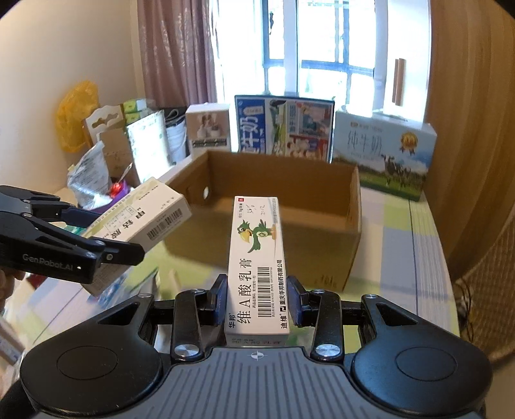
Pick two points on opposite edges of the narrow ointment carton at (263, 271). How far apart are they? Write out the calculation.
Actual size ≈ 3.4 cm
Opposite edges: (228, 271), (285, 271)
Size in the image = 285 − 228 = 57 px
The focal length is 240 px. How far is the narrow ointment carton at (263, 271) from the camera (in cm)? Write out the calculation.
Distance = focal length × actual size ÷ size in the image = 240 × 3.4 ÷ 57 = 14.3 cm
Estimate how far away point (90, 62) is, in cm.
122.7
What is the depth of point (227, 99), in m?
1.631
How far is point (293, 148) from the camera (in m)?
0.655
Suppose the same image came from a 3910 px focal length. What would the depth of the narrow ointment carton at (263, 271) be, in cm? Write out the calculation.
Distance = focal length × actual size ÷ size in the image = 3910 × 3.4 ÷ 57 = 233.2 cm
